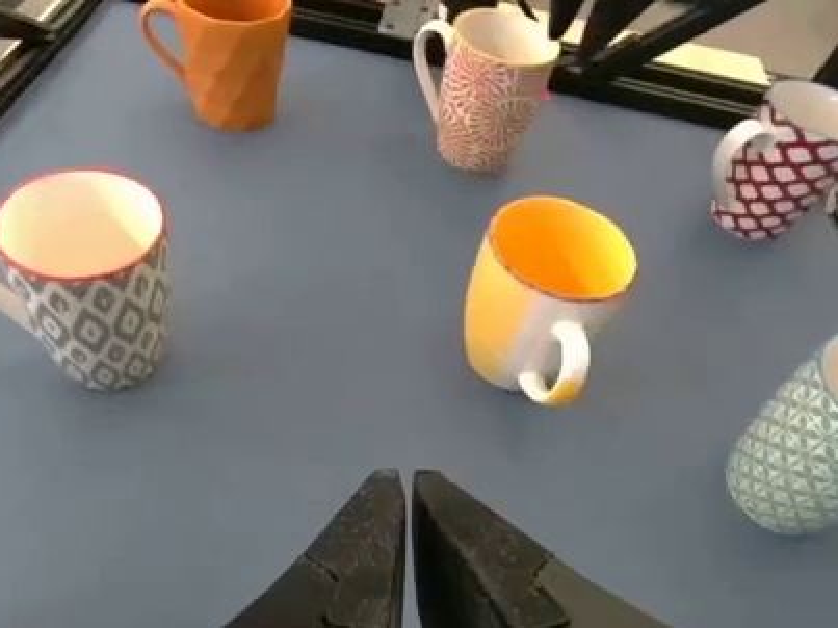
(1) In Hebrew reading order, which of the close blue-rimmed white ceramic mug at x=805, y=448 or the yellow-lined mug at x=556, y=260 would be read first?
a: the yellow-lined mug
b: the close blue-rimmed white ceramic mug
Solution: b
(2) If a laser pointer's dot moved from the close blue-rimmed white ceramic mug at x=805, y=448 to the handle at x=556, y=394 on a screen displaying this picture, would it travel right or left?
a: left
b: right
Solution: a
(3) If the camera swivels sideways, in which direction, left or right, does the handle get centred before it is lost?
a: right
b: left
Solution: a
